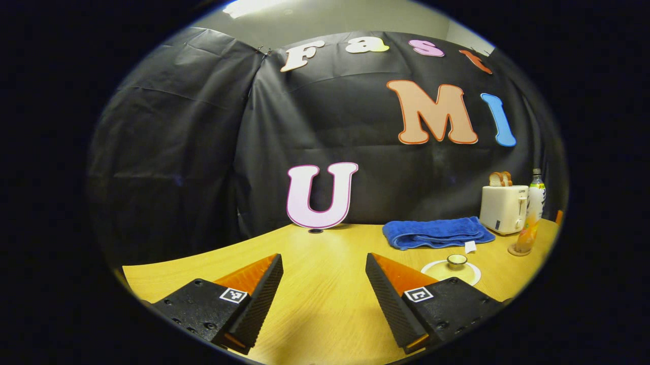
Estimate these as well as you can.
| the spot at [413, 147] depth estimate (centimetres) | 53.8 |
| closest between the spot at [268, 172] and the spot at [440, 117] | spot at [440, 117] |
| camera depth of the spot at [453, 218] (centimetres) | 49.4 |
| the spot at [444, 192] depth (centimetres) | 50.7 |
| the spot at [187, 198] depth value (centimetres) | 47.0 |
